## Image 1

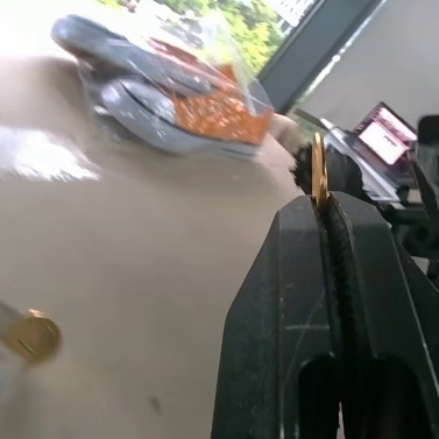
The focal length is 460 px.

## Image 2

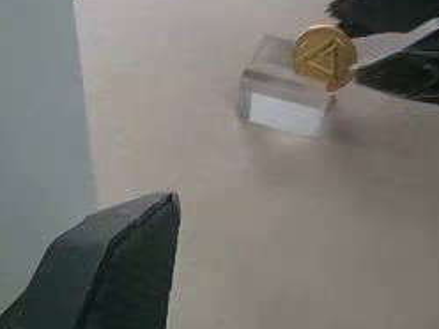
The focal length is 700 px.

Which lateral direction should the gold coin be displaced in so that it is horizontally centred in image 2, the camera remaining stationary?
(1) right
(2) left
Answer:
2
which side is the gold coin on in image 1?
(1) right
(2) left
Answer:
2
